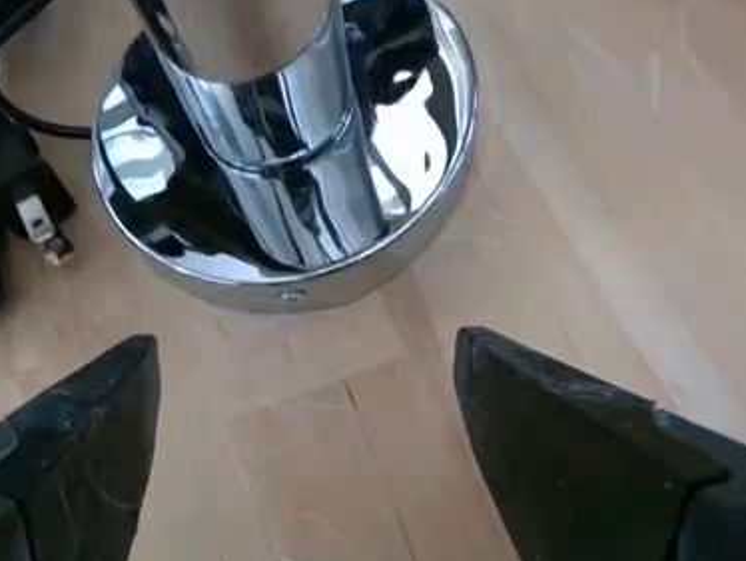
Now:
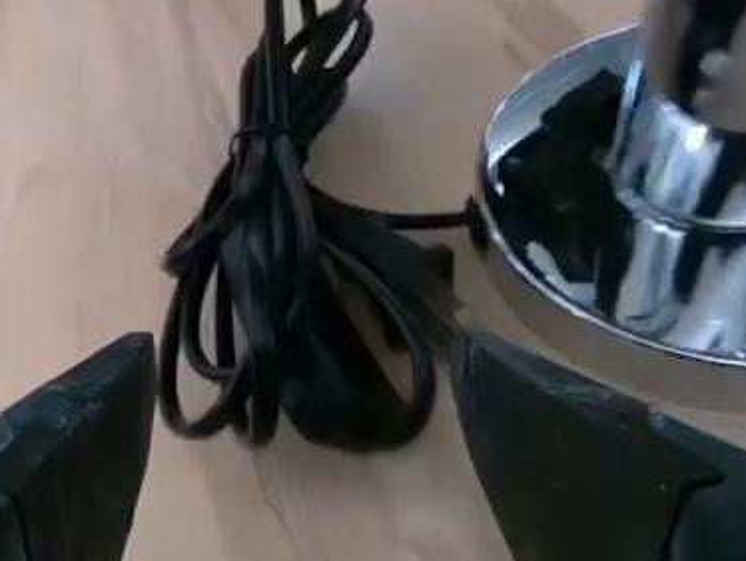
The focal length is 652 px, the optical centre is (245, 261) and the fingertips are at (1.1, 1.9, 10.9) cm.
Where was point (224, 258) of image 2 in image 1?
out of view
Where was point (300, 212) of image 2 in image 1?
out of view
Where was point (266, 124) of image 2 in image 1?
out of view
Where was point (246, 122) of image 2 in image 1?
out of view
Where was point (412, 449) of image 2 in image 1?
[14, 311]
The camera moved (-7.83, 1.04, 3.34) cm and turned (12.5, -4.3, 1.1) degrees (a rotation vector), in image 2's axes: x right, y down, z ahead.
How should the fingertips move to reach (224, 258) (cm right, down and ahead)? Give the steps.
Same point in image 1: out of view, so can't triangulate
Depth by eye ≈ 15.0 cm
Right of the camera = (x − centre x) × depth ÷ focal length = (224 − 245) × 15.0 ÷ 652 = -0.5 cm
Down from the camera = (y − centre y) × depth ÷ focal length = (258 − 261) × 15.0 ÷ 652 = -0.1 cm
Offset = (right, down, depth) − fingertips = (-0.5, -0.1, 15.0) − (1.1, 1.9, 10.9) = (-1.6, -2.0, 4.1) cm
Would the fingertips close on that exact spot? no
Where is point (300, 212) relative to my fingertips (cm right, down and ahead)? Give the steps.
Same point in image 1: out of view, so can't triangulate
Depth by eye ≈ 14.3 cm
Right of the camera = (x − centre x) × depth ÷ focal length = (300 − 245) × 14.3 ÷ 652 = 1.2 cm
Down from the camera = (y − centre y) × depth ÷ focal length = (212 − 261) × 14.3 ÷ 652 = -1.1 cm
Offset = (right, down, depth) − fingertips = (1.2, -1.1, 14.3) − (1.1, 1.9, 10.9) = (0.1, -3.0, 3.4) cm
Would the fingertips close on that exact spot? no
